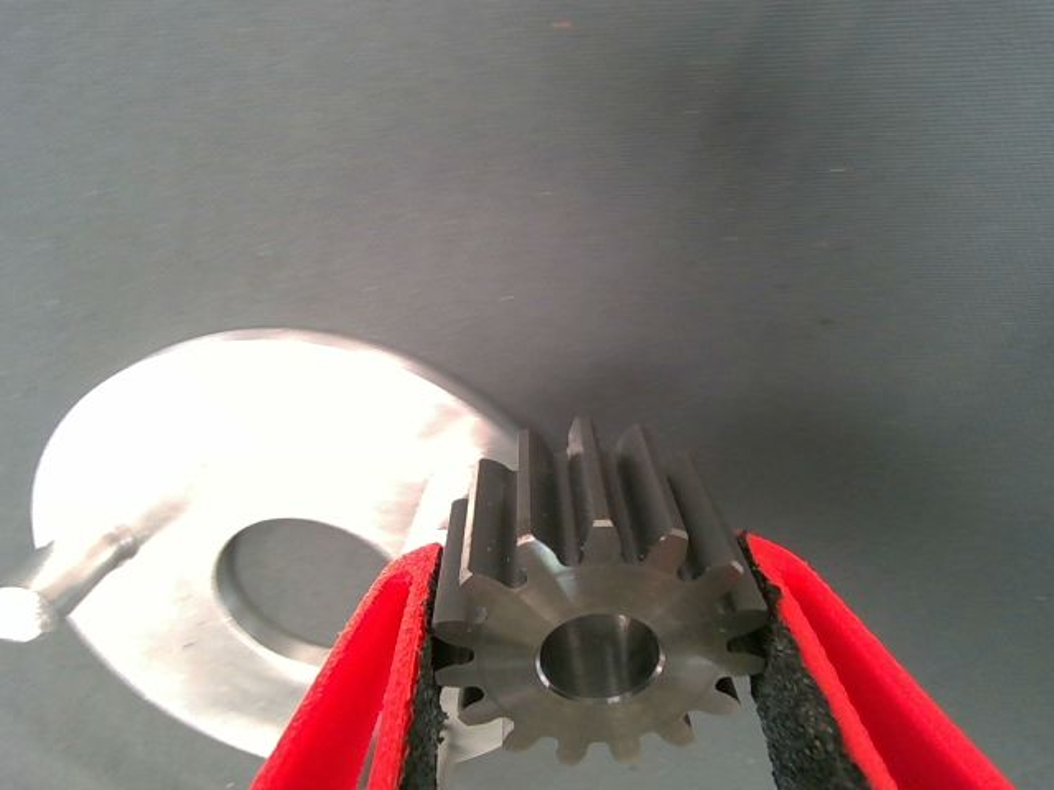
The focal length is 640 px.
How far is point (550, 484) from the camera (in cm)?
8.5
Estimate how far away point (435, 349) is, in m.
0.130
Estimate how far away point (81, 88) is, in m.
0.113
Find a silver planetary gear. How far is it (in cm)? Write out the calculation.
Location: (598, 591)
Edges: (439, 571), (765, 618)
Apparent size = sqrt((765 - 439)^2 + (618 - 571)^2) = 329 px
Physical size: about 4.1 cm
Distance = focal length * physical size / apparent size = 640 * 4.1 / 329 = 8.0 cm
